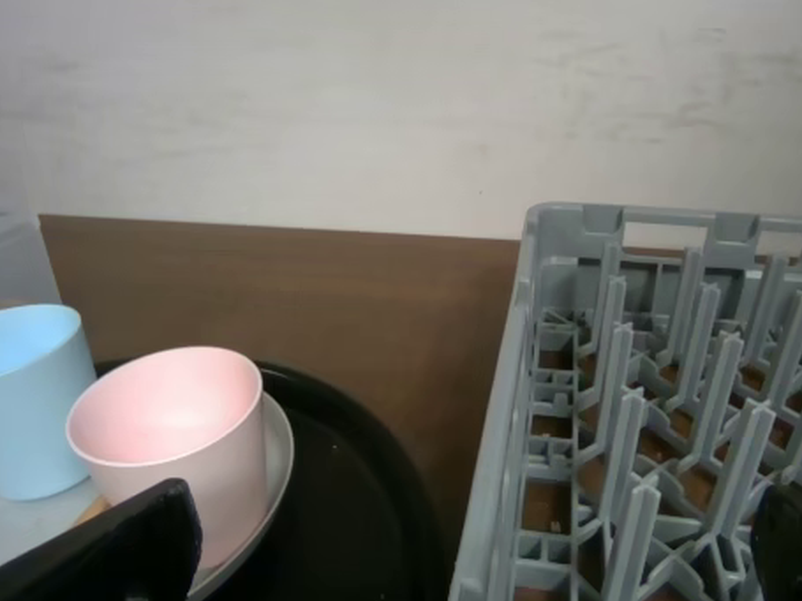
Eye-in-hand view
After giving the photo a quarter turn to the left, is the gripper below or above the light blue cup at pixel x=7, y=423?
=> above
As the camera sees it, on which side, right or left, is the pink cup at pixel x=164, y=418 free to be touched without a sideways swipe also catching the light blue cup at pixel x=7, y=423?
=> right
